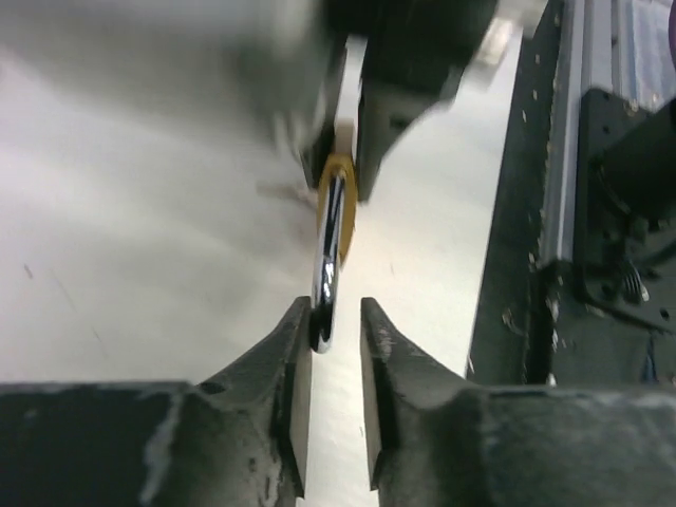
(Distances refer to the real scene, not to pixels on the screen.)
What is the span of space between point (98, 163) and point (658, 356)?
1.062 ft

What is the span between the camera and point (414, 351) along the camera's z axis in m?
0.095

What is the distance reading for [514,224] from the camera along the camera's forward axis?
0.281 metres

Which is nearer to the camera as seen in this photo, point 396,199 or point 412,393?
point 412,393

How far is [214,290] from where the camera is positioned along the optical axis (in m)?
0.194

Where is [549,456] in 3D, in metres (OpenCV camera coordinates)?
(0.016, 0.015, 0.031)

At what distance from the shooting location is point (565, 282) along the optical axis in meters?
0.245

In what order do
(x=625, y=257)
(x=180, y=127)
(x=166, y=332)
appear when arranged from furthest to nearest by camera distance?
(x=625, y=257), (x=180, y=127), (x=166, y=332)

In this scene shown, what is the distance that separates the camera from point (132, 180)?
0.207 metres

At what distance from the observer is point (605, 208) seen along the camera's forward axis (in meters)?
0.269

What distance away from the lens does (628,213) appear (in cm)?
26.4

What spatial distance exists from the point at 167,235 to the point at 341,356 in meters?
0.103

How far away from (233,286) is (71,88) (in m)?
0.144

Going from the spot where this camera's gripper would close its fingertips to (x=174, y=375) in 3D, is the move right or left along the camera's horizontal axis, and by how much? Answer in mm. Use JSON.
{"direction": "left", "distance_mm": 70}

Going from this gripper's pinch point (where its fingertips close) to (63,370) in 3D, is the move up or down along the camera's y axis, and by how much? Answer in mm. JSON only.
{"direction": "down", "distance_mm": 28}

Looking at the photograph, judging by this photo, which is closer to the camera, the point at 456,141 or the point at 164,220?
the point at 164,220

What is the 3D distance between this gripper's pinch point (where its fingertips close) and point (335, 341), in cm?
5.4

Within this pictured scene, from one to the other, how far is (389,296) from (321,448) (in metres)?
0.080

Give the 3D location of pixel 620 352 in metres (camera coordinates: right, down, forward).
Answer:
(0.157, 0.057, 0.232)

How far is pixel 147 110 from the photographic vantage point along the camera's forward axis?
22.7 centimetres

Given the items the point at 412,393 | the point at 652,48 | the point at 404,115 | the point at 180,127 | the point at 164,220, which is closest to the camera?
the point at 412,393

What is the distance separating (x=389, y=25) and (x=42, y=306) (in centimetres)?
17.7

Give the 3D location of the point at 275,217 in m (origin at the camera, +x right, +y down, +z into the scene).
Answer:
(-0.037, -0.019, 0.219)

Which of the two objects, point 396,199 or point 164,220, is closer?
point 164,220

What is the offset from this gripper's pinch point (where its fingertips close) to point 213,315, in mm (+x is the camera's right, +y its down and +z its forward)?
(-58, 10, 40)

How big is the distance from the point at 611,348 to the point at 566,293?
0.038 metres

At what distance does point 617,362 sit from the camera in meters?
0.229
